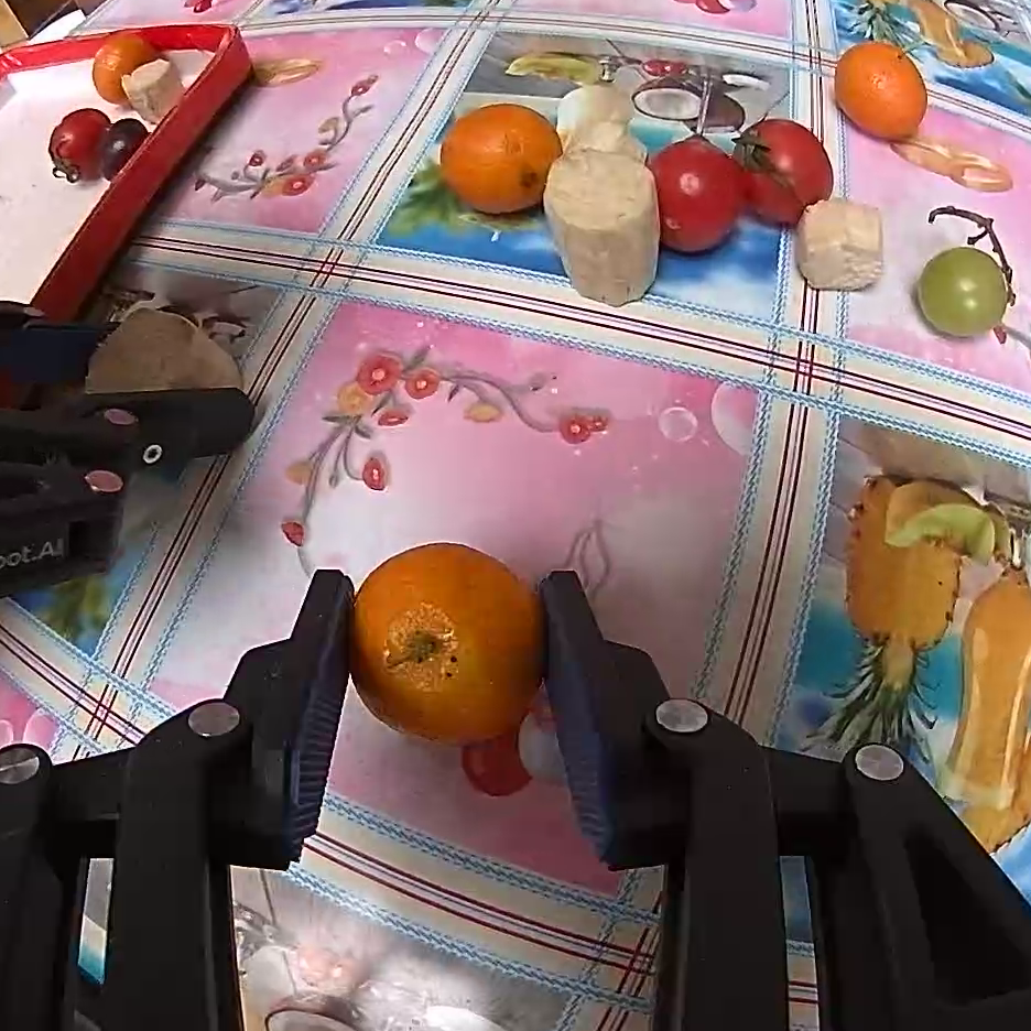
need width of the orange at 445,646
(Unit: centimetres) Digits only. 3.0
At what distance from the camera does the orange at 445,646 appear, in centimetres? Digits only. 9.8
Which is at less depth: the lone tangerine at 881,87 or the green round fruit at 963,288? green round fruit
